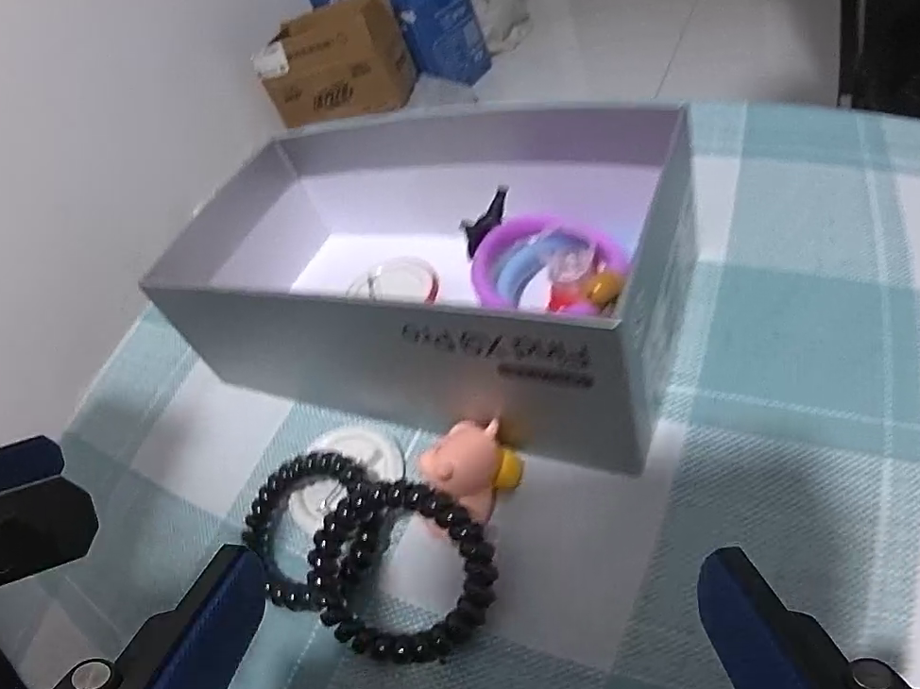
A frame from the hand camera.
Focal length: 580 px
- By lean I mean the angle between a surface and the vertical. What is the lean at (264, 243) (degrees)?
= 1
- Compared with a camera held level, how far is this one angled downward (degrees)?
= 45
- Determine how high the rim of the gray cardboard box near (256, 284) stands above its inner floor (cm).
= 6.0
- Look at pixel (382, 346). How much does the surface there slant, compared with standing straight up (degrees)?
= 0
